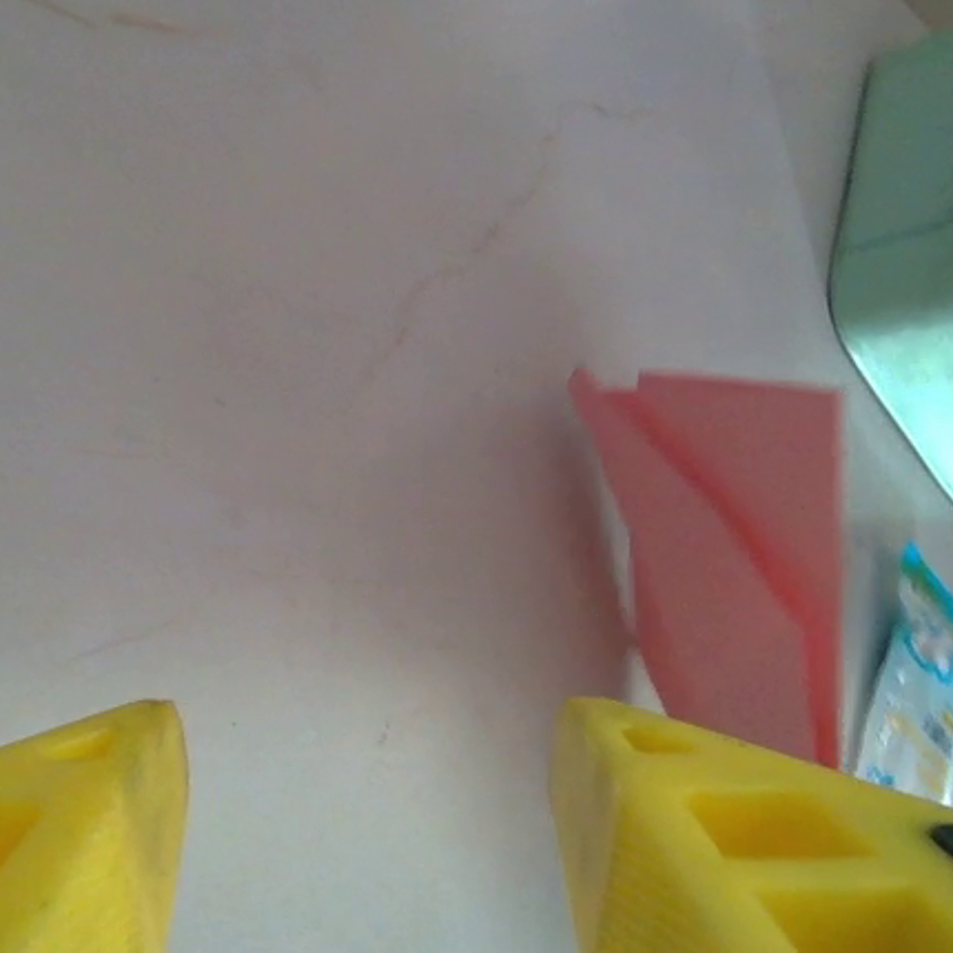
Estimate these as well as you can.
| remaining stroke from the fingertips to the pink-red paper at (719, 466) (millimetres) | 162 |
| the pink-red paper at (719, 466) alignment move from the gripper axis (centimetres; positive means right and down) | [+11, +5] |
